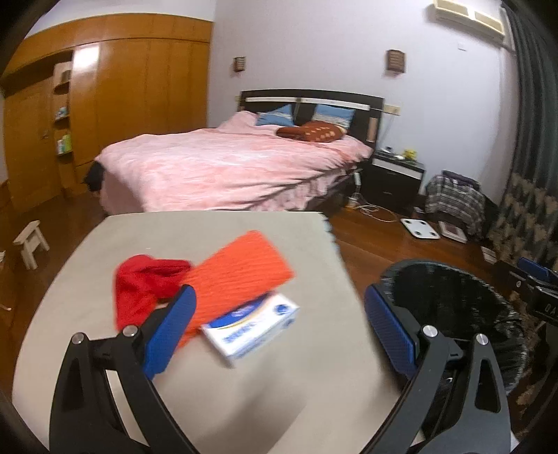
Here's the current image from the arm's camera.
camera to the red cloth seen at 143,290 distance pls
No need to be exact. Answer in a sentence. Seen from the camera, the red cloth seen at 143,290 lies at a depth of 21 cm.
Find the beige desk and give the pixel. 216,230
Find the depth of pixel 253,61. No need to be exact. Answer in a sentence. Along the camera's viewing axis, pixel 253,61 is 236 cm out.
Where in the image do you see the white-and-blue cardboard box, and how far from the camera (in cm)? 251,328, 21 cm
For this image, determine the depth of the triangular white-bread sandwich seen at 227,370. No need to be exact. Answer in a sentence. I can't spot any triangular white-bread sandwich.
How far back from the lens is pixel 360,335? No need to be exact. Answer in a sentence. From where the picture was taken, pixel 360,335 is about 24 cm away.
